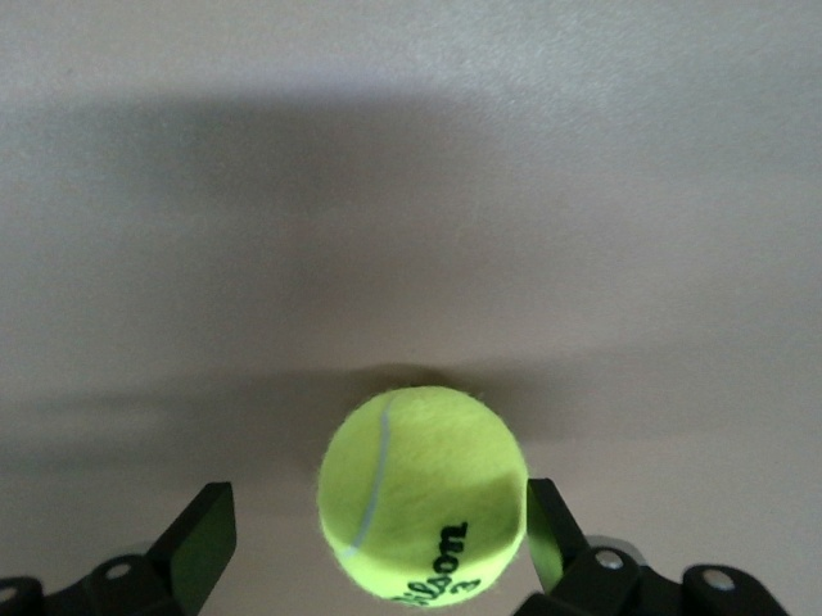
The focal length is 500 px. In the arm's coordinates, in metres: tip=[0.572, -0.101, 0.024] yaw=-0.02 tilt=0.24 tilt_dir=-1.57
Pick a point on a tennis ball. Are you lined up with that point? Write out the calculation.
Tennis ball: pixel (420, 494)
Where the gripper would land: (381, 490)
Offset right in the image ≈ 0.013 m
Offset up in the image ≈ 0.022 m
Image right, in the arm's axes = (cos(yaw), sin(yaw)) = (cos(-0.02), sin(-0.02)) = (1.000, -0.020)
Image up, in the arm's axes = (-sin(yaw), cos(yaw)) = (0.020, 1.000)
Move = offset right × image right + offset up × image up = 0.013 × (1.000, -0.020) + 0.022 × (0.020, 1.000) = (0.013, 0.022) m
New position = tip + move = (0.572, -0.101) + (0.013, 0.022) = (0.585, -0.079) m
Length of the move = √(0.013² + 0.022²) = 0.026 m
Lined up (within 0.02 m)? 0.026 ≥ 0.02, so no
